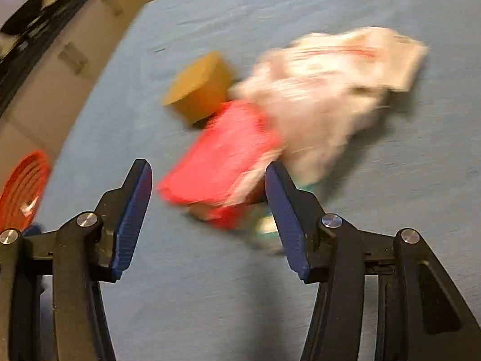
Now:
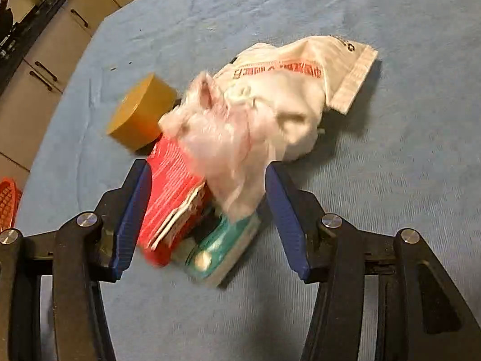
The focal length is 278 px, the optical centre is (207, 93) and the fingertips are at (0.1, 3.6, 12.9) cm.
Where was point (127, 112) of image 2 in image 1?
[191, 84]
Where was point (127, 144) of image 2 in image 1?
[186, 116]
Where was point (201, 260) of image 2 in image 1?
[264, 224]
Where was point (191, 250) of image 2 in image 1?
[255, 216]
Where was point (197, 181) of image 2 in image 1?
[267, 149]
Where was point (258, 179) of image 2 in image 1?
[322, 150]
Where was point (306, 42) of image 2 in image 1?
[364, 31]
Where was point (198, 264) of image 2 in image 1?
[262, 228]
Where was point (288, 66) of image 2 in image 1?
[347, 51]
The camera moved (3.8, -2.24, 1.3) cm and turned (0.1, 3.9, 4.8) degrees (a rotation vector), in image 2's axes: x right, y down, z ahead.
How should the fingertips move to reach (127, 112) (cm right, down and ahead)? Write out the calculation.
Same point in image 1: (191, 84)
Lens distortion: too large to triangulate
Estimated depth ~ 24.4 cm
Right of the camera ~ -7.2 cm
Down from the camera ~ 1.7 cm
Offset = (right, down, depth) - fingertips = (-7.2, 1.7, 24.4) - (0.1, 3.6, 12.9) = (-7.3, -1.9, 11.5) cm
Between the fingers? no
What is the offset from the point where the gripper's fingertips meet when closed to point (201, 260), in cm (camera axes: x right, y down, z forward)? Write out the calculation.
Same point in image 1: (264, 224)
Lens distortion: too large to triangulate
Estimated depth ~ 14.4 cm
Right of the camera ~ -0.4 cm
Down from the camera ~ 9.9 cm
Offset = (right, down, depth) - fingertips = (-0.4, 9.9, 14.4) - (0.1, 3.6, 12.9) = (-0.5, 6.3, 1.5) cm
Between the fingers? no
